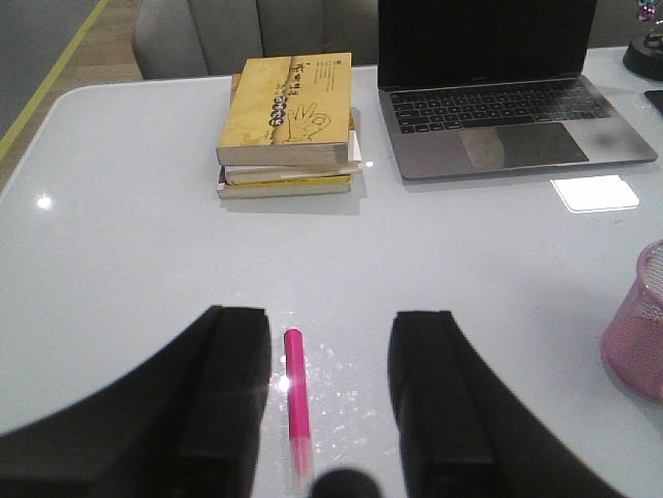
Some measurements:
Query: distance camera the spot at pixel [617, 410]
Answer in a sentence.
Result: The depth of the spot at pixel [617, 410] is 39.1cm.
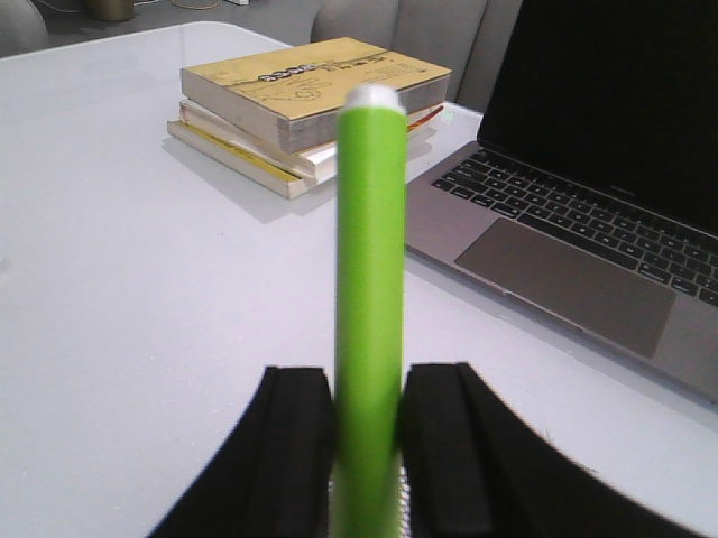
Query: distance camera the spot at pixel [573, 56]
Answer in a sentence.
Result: The depth of the spot at pixel [573, 56] is 49.3cm.
